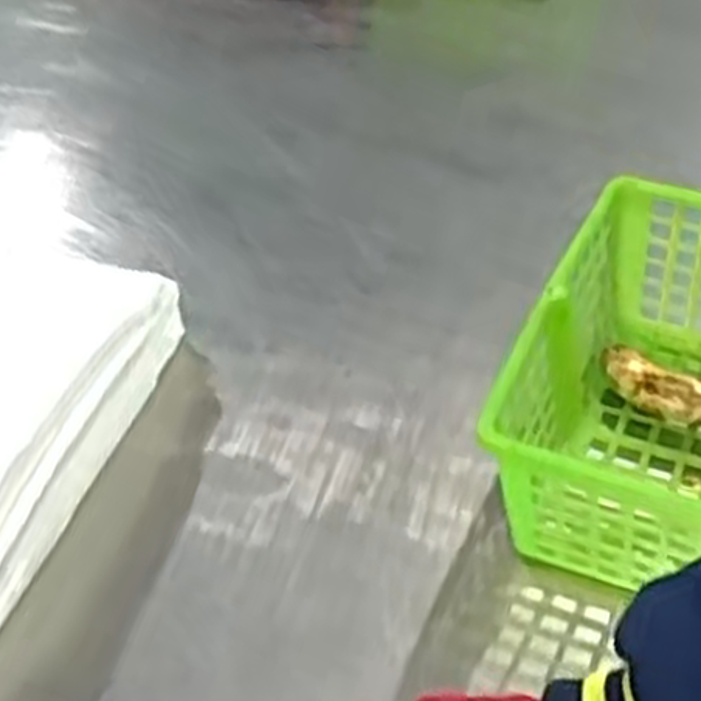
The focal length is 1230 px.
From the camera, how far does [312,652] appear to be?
62.1 centimetres

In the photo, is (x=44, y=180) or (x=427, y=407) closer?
(x=427, y=407)

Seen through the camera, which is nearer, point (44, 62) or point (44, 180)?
point (44, 180)

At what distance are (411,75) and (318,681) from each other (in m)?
0.51

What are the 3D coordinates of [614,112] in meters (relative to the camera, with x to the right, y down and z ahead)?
(0.188, -0.170, 0.854)

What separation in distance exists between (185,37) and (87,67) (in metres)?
0.08

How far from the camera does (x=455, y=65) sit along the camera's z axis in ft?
3.16

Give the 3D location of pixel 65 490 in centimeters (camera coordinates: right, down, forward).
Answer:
(-14.5, 7.1, 67.7)

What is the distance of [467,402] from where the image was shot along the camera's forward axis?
28.54 inches

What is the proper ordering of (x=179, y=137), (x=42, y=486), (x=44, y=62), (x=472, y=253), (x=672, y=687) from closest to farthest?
1. (x=672, y=687)
2. (x=42, y=486)
3. (x=472, y=253)
4. (x=179, y=137)
5. (x=44, y=62)

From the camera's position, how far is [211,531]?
0.67m

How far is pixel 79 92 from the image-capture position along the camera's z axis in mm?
974

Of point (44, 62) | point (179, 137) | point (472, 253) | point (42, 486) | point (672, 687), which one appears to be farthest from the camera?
point (44, 62)

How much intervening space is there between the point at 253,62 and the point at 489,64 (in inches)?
7.32

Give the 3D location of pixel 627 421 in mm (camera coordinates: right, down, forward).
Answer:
(158, 41, 693)

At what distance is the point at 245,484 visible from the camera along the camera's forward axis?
2.280ft

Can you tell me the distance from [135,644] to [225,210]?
31.7cm

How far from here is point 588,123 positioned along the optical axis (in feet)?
2.87

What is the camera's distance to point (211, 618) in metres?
0.64

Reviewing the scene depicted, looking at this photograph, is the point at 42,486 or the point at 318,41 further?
the point at 318,41

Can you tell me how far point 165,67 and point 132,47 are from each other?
4.2cm

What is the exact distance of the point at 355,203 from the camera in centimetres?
84.8

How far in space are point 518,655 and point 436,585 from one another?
0.180ft
